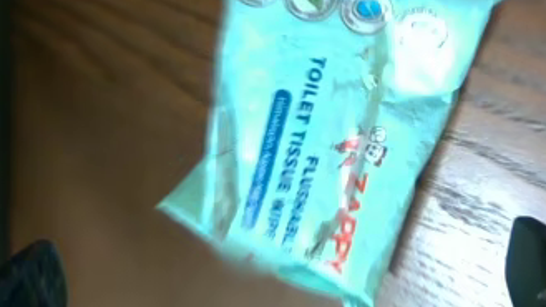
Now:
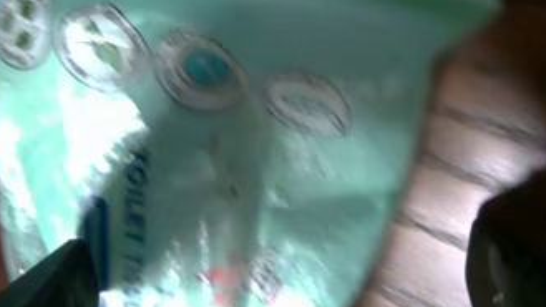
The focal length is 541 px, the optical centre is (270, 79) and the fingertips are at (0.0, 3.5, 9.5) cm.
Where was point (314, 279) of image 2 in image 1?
[408, 145]
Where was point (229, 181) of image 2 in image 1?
[369, 78]
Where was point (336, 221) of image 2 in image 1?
[421, 109]
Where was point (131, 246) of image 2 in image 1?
[299, 125]
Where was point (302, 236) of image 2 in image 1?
[402, 118]
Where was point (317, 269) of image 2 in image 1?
[410, 138]
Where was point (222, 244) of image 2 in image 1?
[356, 123]
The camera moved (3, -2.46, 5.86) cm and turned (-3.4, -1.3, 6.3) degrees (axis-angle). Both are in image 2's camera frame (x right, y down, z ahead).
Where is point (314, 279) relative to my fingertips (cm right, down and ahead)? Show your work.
Match in image 1: (408, 145)
Lens distortion: small
Without the rotation = (408, 145) rotated by (3.4, 1.3, -6.3) degrees = (425, 97)
Parallax in y = 97 - 279 = -182 px
Pixels from centre = 97 - 79 = 18 px
Depth = (focal length * move down - pixels from centre * move ahead) / parallax = (541 * (-2.46) - 18 * 5.86) / (-182) = (-1330.86 - 105.48) / (-182) = -1436.34 / (-182) = 7.9 cm
Right of the camera = (x - centre x) * depth / focal length = (314 - 270) * 7.9 / 541 = 0.6 cm
Down from the camera = (y - centre y) * depth / focal length = (279 - 79) * 7.9 / 541 = 2.9 cm
From the fingertips = (right, down, depth) - fingertips = (0.6, 2.9, 7.9) - (0.0, 3.5, 9.5) = (0.6, -0.6, -1.6) cm
Between the fingers? maybe
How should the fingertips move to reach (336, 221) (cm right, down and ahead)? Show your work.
Match in image 1: (421, 109)
Lens distortion: small
Without the rotation = (421, 109) rotated by (3.4, 1.3, -6.3) degrees = (435, 60)
Parallax in y = 60 - 221 = -161 px
Pixels from centre = 60 - 79 = -19 px
Depth = (focal length * move down - pixels from centre * move ahead) / parallax = (541 * (-2.46) - (-19) * 5.86) / (-161) = (-1330.86 - (-111.34)) / (-161) = -1219.52 / (-161) = 7.6 cm
Right of the camera = (x - centre x) * depth / focal length = (336 - 270) * 7.6 / 541 = 0.9 cm
Down from the camera = (y - centre y) * depth / focal length = (221 - 79) * 7.6 / 541 = 2.0 cm
From the fingertips = (right, down, depth) - fingertips = (0.9, 2.0, 7.6) - (0.0, 3.5, 9.5) = (0.9, -1.5, -1.9) cm
Between the fingers? no
